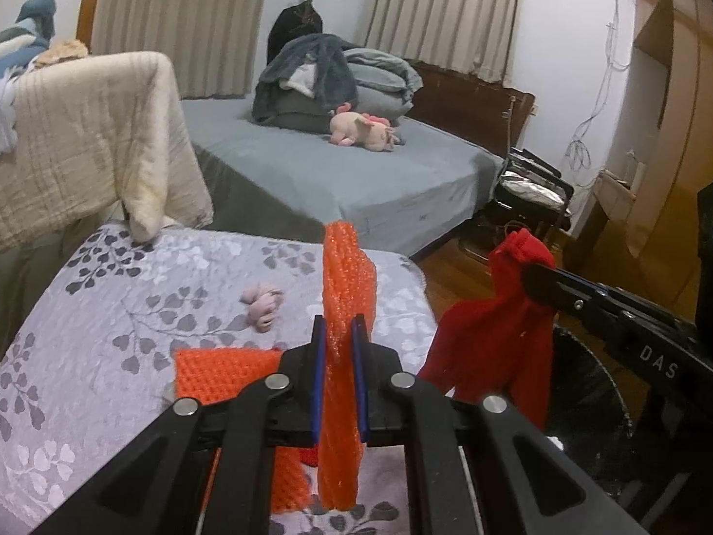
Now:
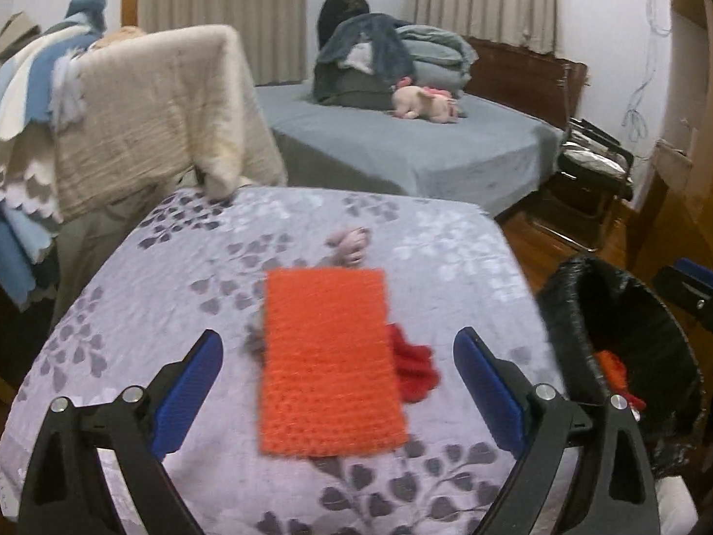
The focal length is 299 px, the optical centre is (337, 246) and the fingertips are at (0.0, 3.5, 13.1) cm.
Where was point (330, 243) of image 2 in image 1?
[244, 301]
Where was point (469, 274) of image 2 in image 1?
[381, 334]
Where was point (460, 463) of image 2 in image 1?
[364, 519]
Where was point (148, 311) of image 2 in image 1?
[76, 364]
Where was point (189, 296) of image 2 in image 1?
[113, 351]
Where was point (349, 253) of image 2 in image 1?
[260, 316]
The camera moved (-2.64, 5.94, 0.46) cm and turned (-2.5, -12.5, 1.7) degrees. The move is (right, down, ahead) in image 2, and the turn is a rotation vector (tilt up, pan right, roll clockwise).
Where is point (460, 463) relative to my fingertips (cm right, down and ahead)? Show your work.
Same point in image 1: (364, 519)
Lens distortion: too large to triangulate
Depth by eye: about 16.9 cm
Right of the camera: about 9.4 cm
Down from the camera: about 16.5 cm
Offset = (right, down, depth) - fingertips = (9.4, 16.5, 16.9) - (0.0, 3.5, 13.1) = (9.4, 13.0, 3.8) cm
Between the fingers? no
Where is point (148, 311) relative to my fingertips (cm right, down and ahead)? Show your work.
Same point in image 1: (76, 364)
Lens distortion: too large to triangulate
Depth by eye: about 27.6 cm
Right of the camera: about -20.7 cm
Down from the camera: about 7.1 cm
Offset = (right, down, depth) - fingertips = (-20.7, 7.1, 27.6) - (0.0, 3.5, 13.1) = (-20.7, 3.6, 14.5) cm
Between the fingers? no
